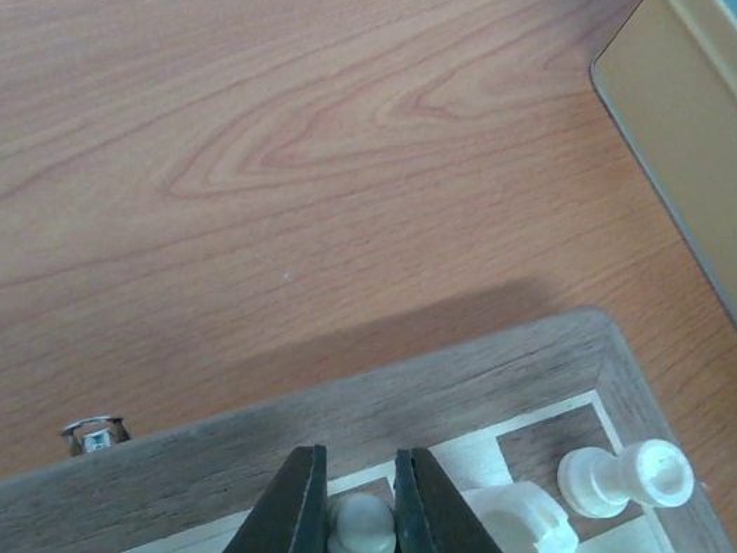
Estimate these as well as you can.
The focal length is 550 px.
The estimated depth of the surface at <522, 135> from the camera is 22.2 cm.
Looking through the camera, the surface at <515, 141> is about 22.0 cm away.
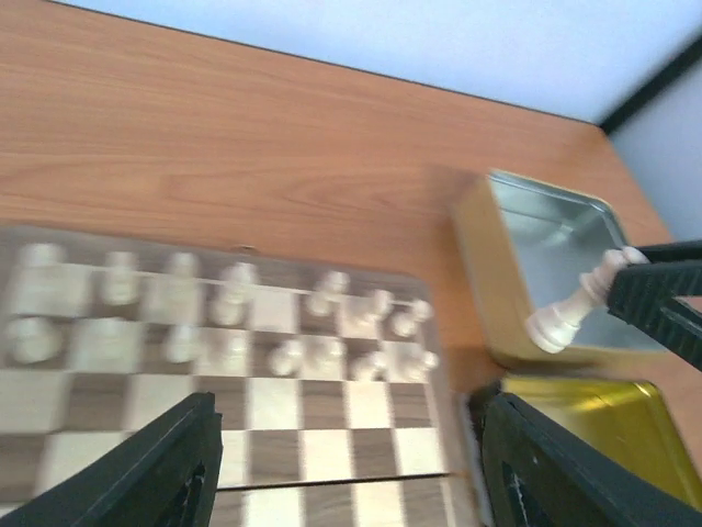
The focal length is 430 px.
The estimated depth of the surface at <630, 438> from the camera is 37.8 cm.
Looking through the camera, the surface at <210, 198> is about 33.6 cm away.
